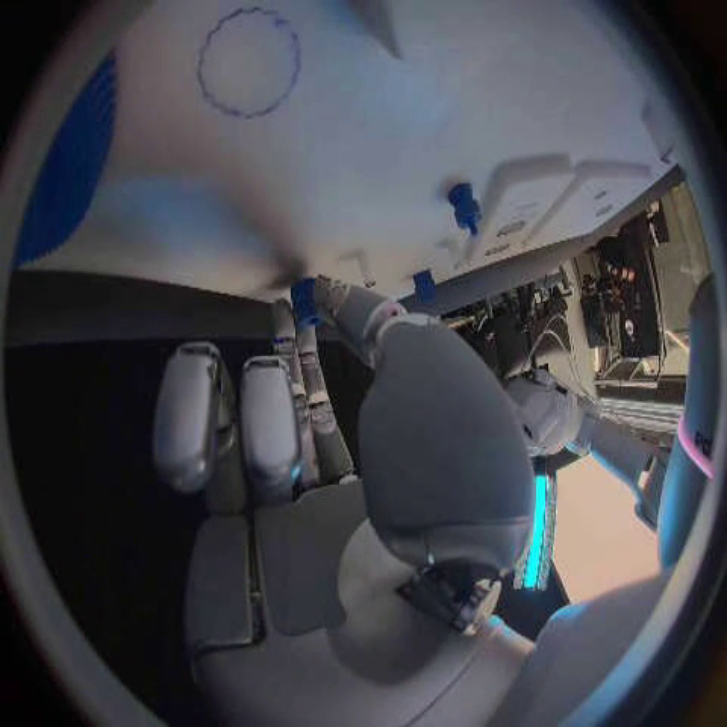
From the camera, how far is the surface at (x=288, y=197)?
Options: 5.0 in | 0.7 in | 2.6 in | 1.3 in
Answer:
2.6 in
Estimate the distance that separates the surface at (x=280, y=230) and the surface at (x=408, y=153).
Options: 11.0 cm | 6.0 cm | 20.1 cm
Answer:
6.0 cm
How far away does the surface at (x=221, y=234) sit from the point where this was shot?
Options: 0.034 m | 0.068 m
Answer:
0.068 m
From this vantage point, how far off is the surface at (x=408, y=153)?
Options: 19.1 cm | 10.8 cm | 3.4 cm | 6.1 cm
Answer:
6.1 cm
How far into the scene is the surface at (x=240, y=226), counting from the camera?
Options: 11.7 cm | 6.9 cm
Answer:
6.9 cm
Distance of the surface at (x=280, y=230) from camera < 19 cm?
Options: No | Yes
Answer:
Yes
